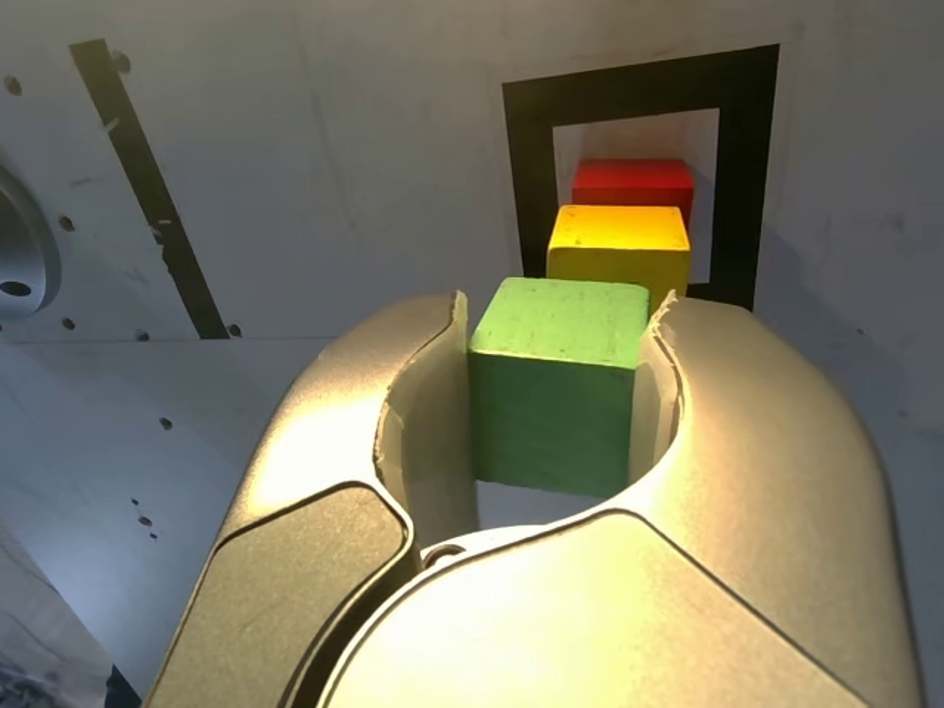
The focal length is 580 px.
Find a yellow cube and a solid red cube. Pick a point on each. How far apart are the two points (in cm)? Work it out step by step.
Yellow cube: at (605, 244), depth ≈ 15.5 cm
Solid red cube: at (611, 183), depth ≈ 19.5 cm
Gap in the image plane ≈ 3.0 cm
Depth gap = 19.5 − 15.5 = 4.0 cm
Straight-line distance = √(gap in the image plane² + depth gap²) = √(3.0² + 4.0²) = 5.0 cm
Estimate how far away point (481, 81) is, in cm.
22.2
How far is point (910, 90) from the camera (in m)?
0.193
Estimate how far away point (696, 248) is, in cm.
23.7
